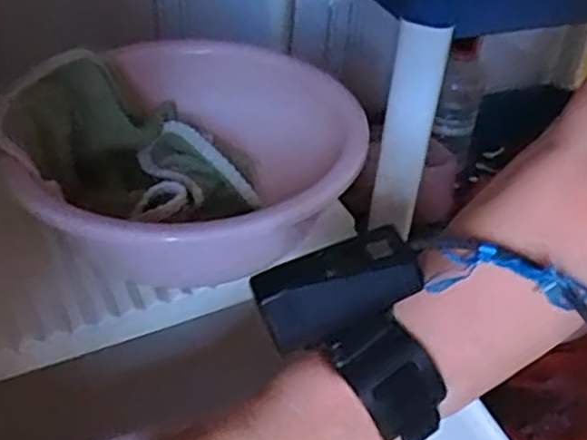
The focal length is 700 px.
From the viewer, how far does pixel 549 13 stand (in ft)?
1.743

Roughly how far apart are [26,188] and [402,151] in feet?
0.887

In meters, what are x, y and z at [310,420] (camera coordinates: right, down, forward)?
(0.007, 0.085, 0.300)

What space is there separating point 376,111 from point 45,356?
0.544m

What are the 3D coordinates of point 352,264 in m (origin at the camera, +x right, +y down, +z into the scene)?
(0.025, 0.019, 0.297)

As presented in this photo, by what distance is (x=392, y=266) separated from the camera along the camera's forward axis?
29.5 centimetres

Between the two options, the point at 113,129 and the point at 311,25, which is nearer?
the point at 113,129

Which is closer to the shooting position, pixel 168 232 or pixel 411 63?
pixel 168 232

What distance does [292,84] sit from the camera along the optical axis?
0.520 m

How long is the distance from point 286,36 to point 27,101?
1.295 ft

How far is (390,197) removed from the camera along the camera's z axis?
1.814 feet

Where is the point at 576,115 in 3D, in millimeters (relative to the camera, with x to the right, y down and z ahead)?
(133, -49, 322)

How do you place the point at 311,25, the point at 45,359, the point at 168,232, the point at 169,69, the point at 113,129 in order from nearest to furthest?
the point at 168,232
the point at 45,359
the point at 113,129
the point at 169,69
the point at 311,25

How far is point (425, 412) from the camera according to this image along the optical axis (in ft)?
1.020

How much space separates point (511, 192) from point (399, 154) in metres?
0.205

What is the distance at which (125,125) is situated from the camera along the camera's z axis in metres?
0.468

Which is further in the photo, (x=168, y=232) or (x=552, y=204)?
(x=168, y=232)

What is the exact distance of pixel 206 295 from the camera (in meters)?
0.437

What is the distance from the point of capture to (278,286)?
29.1 cm

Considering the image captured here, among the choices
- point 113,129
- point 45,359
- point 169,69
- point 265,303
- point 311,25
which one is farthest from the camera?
point 311,25

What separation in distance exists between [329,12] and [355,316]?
1.815 feet

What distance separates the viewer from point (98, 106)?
466mm

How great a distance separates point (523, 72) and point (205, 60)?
1.774 feet
